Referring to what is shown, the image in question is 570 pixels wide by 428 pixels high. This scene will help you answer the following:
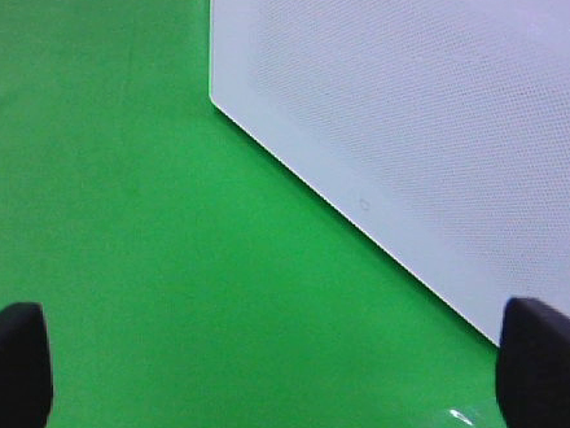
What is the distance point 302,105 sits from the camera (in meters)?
0.438

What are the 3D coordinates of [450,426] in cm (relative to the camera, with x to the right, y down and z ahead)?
(9.6, 12.3, 38.5)

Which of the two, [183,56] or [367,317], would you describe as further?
[183,56]

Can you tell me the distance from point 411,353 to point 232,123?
0.244 meters

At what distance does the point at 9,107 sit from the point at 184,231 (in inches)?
8.18

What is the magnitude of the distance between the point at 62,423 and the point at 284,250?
180 millimetres

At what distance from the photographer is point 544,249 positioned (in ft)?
1.097

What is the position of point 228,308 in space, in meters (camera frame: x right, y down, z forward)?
(-0.037, 0.062, 0.428)

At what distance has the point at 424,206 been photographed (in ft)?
1.283

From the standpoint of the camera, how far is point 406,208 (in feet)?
1.329

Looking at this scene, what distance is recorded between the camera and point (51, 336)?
407 mm

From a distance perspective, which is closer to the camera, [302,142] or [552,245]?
[552,245]

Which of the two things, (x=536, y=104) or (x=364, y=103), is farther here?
(x=364, y=103)

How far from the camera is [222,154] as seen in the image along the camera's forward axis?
519 mm

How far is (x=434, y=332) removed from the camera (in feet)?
1.395

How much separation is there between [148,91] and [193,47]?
0.250ft

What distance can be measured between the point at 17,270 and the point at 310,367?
0.209 meters

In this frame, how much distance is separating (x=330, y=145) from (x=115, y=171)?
0.585ft

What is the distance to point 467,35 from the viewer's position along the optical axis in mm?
302

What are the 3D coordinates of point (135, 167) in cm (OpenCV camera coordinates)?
(-11.9, -3.7, 50.5)

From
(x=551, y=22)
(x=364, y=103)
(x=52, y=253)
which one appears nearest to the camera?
(x=551, y=22)

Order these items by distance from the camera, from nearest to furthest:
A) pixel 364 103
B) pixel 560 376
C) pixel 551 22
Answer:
pixel 560 376, pixel 551 22, pixel 364 103

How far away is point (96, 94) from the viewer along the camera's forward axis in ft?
1.836
